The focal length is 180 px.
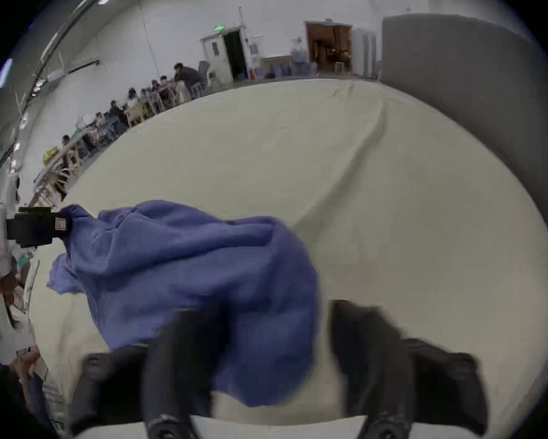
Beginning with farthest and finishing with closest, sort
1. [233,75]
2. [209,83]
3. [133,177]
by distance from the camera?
[233,75] → [209,83] → [133,177]

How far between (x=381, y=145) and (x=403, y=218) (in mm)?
171

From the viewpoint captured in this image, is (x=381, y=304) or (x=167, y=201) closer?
(x=381, y=304)

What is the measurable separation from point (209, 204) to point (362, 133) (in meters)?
0.310

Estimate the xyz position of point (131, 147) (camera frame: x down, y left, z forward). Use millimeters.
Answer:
(-305, 599, 552)

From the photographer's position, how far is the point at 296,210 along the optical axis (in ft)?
0.631

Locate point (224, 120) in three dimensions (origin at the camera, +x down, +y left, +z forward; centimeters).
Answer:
(-28.1, 14.1, 44.7)

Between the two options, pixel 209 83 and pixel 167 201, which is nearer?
pixel 167 201

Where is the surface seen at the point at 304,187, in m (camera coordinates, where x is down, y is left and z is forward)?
(-0.039, -0.037, 0.215)

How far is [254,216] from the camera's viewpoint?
190 millimetres

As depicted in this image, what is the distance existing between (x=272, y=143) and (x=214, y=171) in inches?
4.57

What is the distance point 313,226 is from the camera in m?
0.175

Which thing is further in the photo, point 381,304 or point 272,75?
point 272,75

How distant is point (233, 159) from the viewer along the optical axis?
0.287 metres

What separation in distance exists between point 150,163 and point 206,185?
25.8cm

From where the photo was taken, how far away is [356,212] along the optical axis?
0.586 feet

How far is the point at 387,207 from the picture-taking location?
17.6cm

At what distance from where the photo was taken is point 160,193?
0.866 feet

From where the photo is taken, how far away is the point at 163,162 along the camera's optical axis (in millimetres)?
346

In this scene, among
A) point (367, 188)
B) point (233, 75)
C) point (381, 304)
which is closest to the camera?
point (381, 304)

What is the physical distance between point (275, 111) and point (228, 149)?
0.715ft

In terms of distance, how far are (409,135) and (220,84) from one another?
7.070 m

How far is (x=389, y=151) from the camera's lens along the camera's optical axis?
0.249 m
